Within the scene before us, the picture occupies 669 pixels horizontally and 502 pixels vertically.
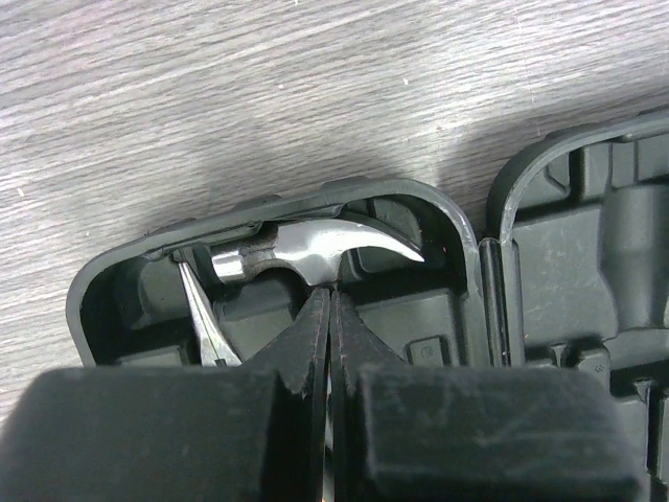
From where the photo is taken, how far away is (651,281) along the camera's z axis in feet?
0.525

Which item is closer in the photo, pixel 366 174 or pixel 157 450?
pixel 157 450

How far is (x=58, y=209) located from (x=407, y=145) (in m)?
0.138

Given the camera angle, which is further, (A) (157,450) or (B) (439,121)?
(B) (439,121)

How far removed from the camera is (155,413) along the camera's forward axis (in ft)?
0.106

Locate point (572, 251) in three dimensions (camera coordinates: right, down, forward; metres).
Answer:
(0.089, -0.001, 0.154)

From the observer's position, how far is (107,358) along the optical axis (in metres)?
0.152

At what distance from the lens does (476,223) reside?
0.165 m

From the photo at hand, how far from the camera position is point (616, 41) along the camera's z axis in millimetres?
142

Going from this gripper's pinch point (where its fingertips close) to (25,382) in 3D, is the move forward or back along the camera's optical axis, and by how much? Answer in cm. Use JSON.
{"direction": "forward", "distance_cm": 3.9}

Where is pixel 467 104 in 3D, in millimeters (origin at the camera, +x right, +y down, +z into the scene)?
(48, -54, 148)

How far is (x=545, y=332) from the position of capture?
164 millimetres

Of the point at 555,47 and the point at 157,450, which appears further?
the point at 555,47

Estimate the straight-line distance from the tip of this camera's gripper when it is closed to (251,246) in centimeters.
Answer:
3.4

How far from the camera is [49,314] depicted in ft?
0.578

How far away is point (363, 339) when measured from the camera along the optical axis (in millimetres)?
98

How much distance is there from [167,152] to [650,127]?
6.36 inches

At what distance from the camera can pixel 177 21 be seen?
0.451 feet

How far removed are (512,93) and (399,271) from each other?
7.7 centimetres

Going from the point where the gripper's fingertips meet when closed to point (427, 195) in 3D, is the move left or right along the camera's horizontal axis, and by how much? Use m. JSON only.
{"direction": "right", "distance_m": 0.031}

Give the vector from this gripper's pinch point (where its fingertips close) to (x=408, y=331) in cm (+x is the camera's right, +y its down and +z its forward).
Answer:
(2.9, 1.2, 0.1)

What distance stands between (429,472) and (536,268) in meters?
0.143

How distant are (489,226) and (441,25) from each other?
0.071 meters

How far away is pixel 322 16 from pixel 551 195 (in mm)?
105

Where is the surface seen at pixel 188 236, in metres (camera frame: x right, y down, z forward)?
(-0.049, -0.005, 0.137)
